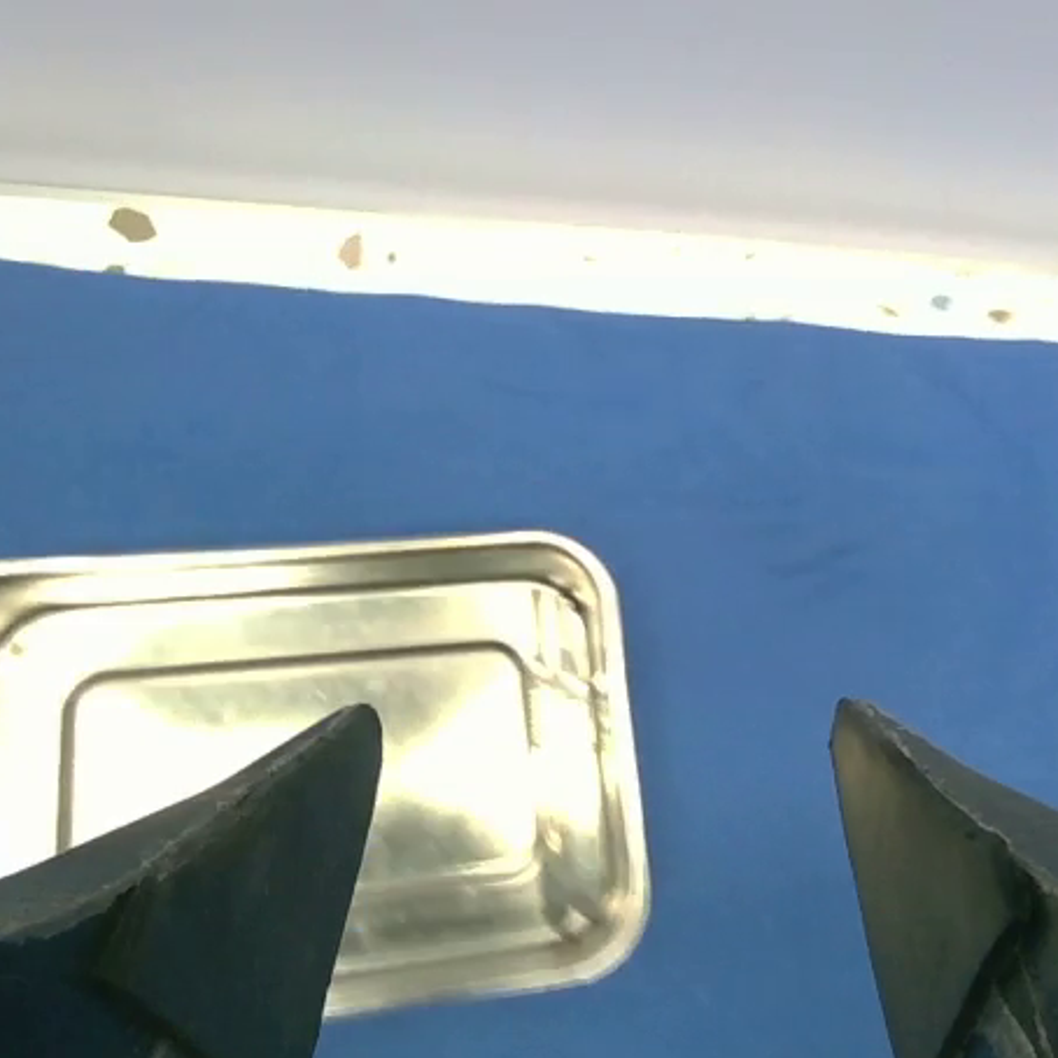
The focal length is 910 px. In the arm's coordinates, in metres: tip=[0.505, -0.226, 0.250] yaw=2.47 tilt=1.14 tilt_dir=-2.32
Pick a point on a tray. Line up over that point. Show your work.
Tray: pixel (80, 693)
Spot straight below the gripper: (536, 788)
Offset right in the picture ≈ -0.173 m
Offset up in the picture ≈ 0.033 m
Picture right, in the arm's axes = (cos(yaw), sin(yaw)) = (cos(2.47), sin(2.47)) = (-0.783, 0.622)
Picture up, in the arm's axes = (-sin(yaw), cos(yaw)) = (-0.622, -0.783)
Move = offset right * picture right + offset up * picture up = -0.173 * (-0.783, 0.622) + 0.033 * (-0.622, -0.783) = (0.115, -0.133) m
Target = tip + move = (0.505, -0.226) + (0.115, -0.133) = (0.620, -0.359) m
Distance to move = sqrt(0.115^2 + (-0.133)^2) = 0.176 m
Lined up already (within 0.02 m)? 0.176 >= 0.02, so no
